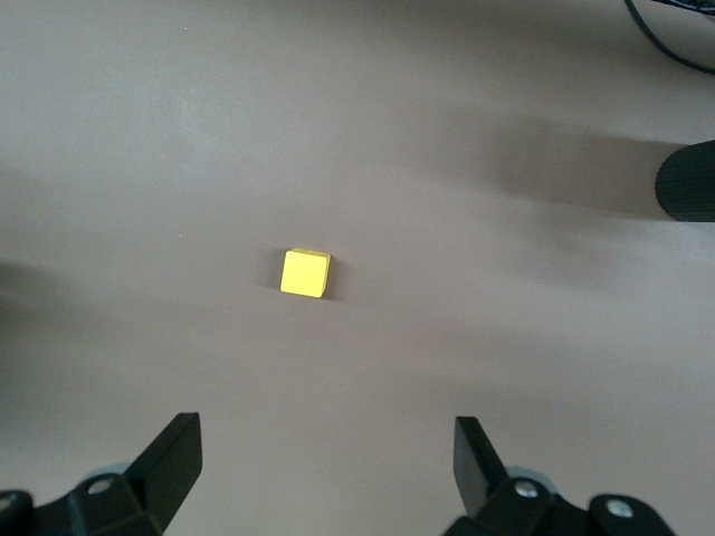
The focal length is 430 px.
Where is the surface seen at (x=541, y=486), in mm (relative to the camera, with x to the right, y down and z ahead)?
(45, 54, 106)

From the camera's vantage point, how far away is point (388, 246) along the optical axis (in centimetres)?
55.7

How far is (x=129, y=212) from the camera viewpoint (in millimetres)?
557

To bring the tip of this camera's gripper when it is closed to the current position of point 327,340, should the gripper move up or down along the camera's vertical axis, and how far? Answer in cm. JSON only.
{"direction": "down", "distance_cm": 3.4}

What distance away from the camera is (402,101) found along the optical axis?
0.532 metres

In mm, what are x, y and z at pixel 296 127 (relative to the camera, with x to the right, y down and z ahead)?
(-80, -177, 539)

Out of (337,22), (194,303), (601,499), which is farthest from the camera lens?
(194,303)

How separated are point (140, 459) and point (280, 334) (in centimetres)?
46.1

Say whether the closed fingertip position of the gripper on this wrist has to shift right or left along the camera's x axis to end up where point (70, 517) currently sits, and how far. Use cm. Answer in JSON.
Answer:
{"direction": "left", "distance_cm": 5.5}

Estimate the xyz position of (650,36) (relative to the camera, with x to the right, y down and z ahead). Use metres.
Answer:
(0.348, -0.280, 0.514)

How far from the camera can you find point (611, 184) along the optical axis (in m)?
0.542

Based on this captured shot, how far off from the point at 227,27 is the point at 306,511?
0.653 m

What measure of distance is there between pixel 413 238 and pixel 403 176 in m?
0.079

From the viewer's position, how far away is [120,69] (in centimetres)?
53.3

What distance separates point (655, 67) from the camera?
52.1 centimetres

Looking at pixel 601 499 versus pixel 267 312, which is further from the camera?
pixel 267 312

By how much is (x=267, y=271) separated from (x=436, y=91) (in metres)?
0.311

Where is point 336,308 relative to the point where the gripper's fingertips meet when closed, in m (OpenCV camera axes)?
(-0.020, -0.008, 0.406)

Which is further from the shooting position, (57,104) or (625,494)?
(625,494)

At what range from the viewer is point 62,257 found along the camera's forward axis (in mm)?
567

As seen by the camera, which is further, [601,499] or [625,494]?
[625,494]

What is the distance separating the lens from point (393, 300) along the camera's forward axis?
0.567m

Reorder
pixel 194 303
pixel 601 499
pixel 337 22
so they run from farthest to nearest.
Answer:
1. pixel 194 303
2. pixel 337 22
3. pixel 601 499

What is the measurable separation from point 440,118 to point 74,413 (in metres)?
0.635

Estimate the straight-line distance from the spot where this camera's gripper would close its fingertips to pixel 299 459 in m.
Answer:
0.487

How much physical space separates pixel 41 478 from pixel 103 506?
69.0 cm

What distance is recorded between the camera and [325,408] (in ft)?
1.933
